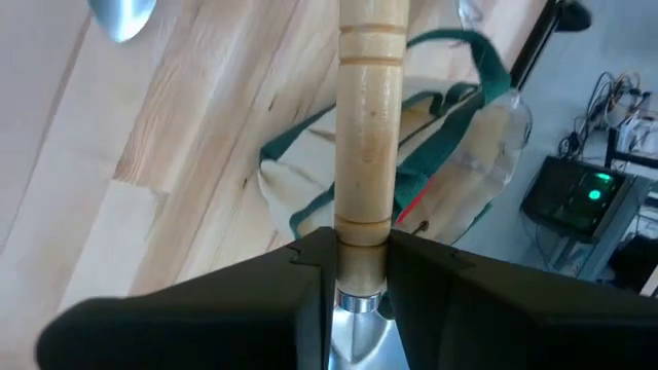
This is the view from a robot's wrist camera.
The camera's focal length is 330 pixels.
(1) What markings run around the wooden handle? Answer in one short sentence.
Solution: Thin darker grooves ring the handle near its ends.
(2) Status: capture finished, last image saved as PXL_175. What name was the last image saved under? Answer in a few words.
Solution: PXL_175
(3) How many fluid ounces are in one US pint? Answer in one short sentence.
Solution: One US pint is 16 US fluid ounces.
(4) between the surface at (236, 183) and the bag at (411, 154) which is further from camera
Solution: The surface at (236, 183).
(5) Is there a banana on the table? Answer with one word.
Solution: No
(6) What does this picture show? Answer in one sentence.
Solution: A gripper holds a tool by its wooden handle above a light wood tabletop, with a cream and green bag behind it and some electronic equipment off to the side.
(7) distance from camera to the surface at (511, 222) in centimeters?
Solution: 272 cm.
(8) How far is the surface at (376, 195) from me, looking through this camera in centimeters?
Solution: 9 cm.
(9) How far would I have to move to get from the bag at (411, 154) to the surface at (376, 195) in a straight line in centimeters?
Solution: 14 cm.
